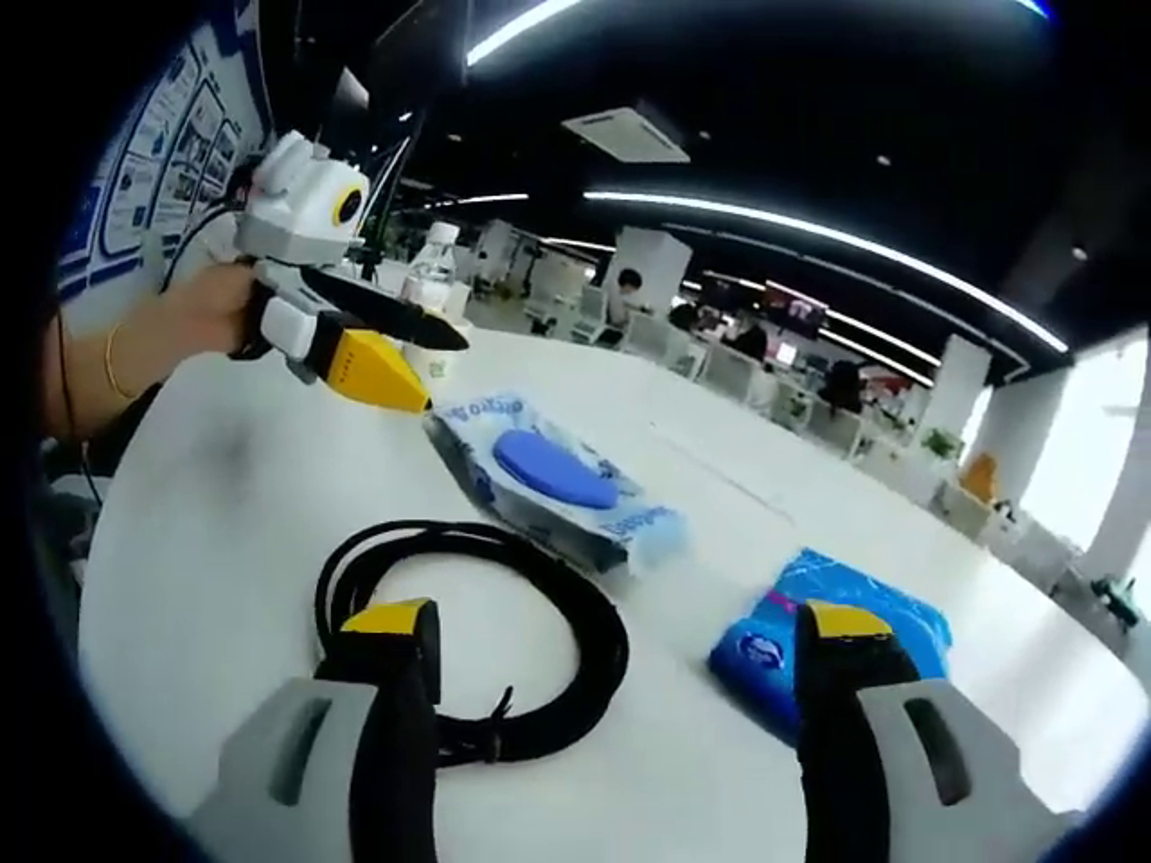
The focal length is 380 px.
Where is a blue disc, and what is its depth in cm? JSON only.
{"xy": [529, 457], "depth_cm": 28.1}
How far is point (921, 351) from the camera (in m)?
4.124
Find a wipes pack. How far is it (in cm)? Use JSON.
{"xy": [565, 495], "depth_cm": 25.4}
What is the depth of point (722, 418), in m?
0.794
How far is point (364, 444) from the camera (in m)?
0.247
